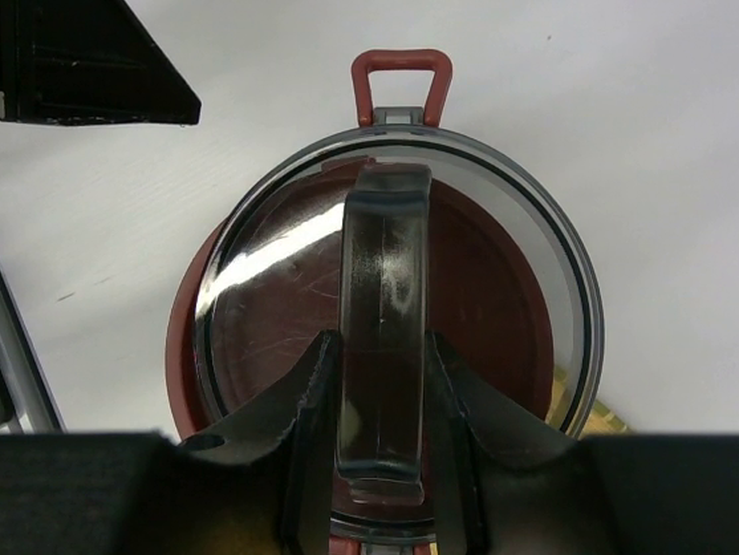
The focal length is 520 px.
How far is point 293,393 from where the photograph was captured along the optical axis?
97mm

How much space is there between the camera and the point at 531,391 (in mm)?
184

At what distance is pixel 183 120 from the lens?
0.831 ft

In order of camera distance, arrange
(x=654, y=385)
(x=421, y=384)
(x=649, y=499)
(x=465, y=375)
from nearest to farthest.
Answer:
(x=649, y=499)
(x=465, y=375)
(x=421, y=384)
(x=654, y=385)

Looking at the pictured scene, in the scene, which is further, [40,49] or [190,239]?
[190,239]

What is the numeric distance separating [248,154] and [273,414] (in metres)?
0.393

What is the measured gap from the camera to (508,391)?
0.602 feet

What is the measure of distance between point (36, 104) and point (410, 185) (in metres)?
0.152

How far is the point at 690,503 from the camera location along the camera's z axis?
0.031m

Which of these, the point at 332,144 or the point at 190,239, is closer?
the point at 332,144

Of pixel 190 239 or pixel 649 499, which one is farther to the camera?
pixel 190 239

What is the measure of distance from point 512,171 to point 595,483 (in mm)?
157

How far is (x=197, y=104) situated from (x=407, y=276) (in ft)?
0.549

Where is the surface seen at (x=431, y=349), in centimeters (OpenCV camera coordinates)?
(1.5, 1.7, 12.5)

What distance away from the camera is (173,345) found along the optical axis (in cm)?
19.7

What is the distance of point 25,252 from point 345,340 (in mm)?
433

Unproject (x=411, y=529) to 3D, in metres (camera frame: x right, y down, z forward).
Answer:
(0.015, 0.086, 0.177)

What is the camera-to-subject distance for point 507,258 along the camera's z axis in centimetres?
18.3

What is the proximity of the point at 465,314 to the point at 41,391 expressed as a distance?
42.3cm

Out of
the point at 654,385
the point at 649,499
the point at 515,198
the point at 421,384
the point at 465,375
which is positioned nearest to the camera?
the point at 649,499

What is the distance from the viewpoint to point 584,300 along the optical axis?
182mm

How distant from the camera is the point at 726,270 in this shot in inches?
15.99

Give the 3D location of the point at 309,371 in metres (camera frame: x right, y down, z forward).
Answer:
(-0.012, 0.019, 0.109)
